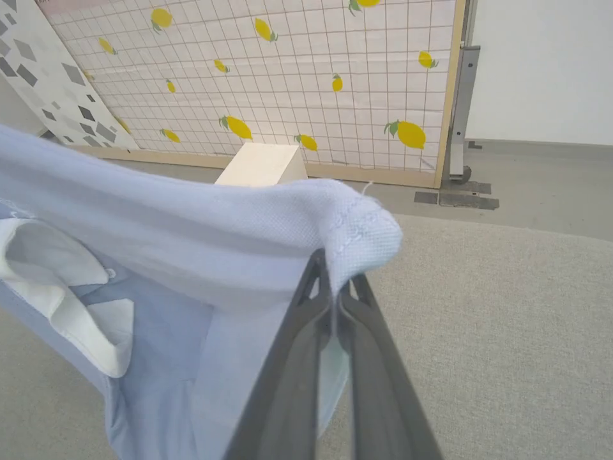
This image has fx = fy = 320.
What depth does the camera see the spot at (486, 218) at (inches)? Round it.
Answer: 34
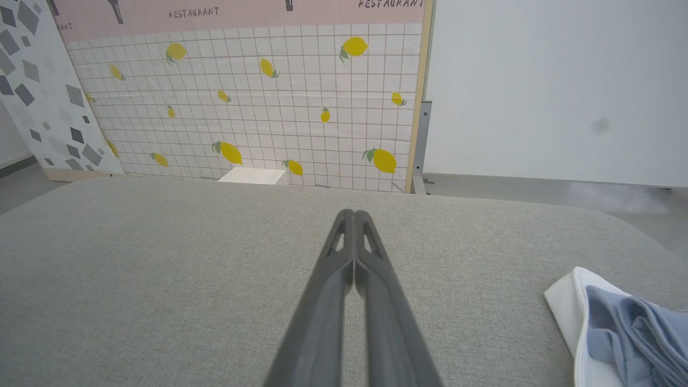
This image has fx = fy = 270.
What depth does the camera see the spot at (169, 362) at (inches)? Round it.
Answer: 8
